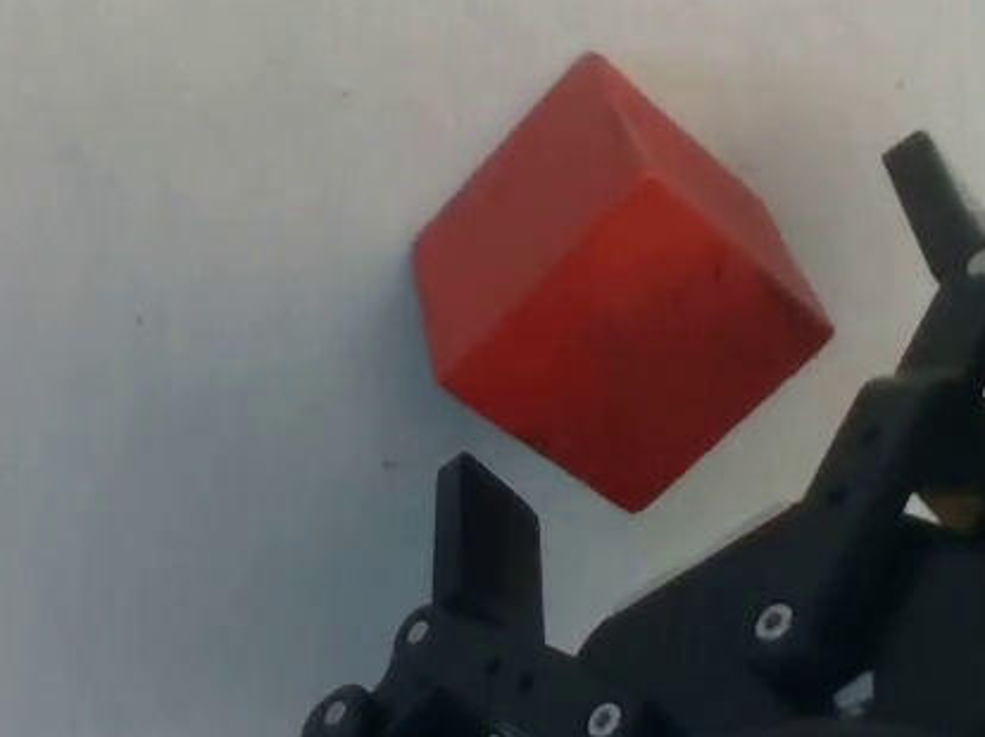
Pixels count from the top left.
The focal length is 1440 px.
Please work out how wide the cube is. 66 millimetres
